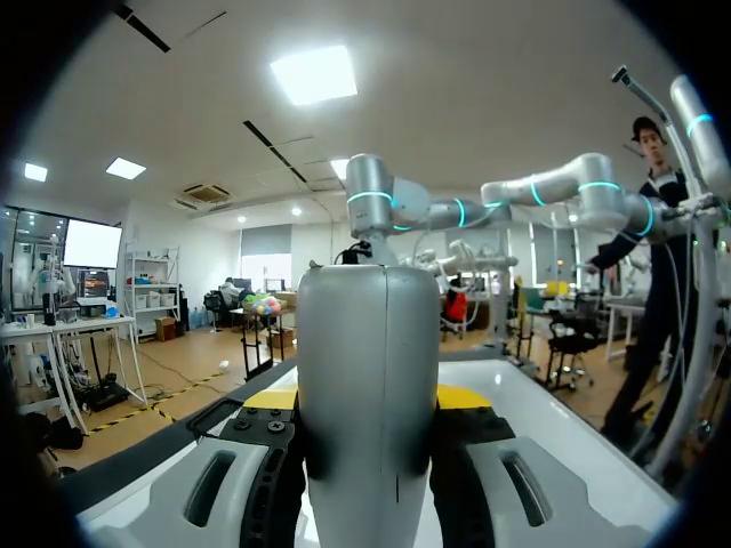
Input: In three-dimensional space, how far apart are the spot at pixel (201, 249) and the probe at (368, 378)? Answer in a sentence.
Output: The actual distance between the spot at pixel (201, 249) and the probe at (368, 378) is close to 5.77 m.
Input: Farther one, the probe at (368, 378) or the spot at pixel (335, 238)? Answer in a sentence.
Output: Between the probe at (368, 378) and the spot at pixel (335, 238), the greater distance from the camera belongs to the spot at pixel (335, 238).
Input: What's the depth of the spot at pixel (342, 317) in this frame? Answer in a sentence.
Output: The spot at pixel (342, 317) appears at a camera distance of 0.07 m.
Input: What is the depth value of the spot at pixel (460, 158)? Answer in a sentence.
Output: The distance between the lens and the spot at pixel (460, 158) is 2.74 m.
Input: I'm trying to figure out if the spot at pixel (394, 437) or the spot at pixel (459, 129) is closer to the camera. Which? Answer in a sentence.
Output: Measured from the camera, the closer of the spot at pixel (394, 437) and the spot at pixel (459, 129) is the spot at pixel (394, 437).
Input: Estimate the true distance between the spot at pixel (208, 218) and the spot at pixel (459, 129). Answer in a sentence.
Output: The Euclidean distance from the spot at pixel (208, 218) to the spot at pixel (459, 129) measures 5.04 m.
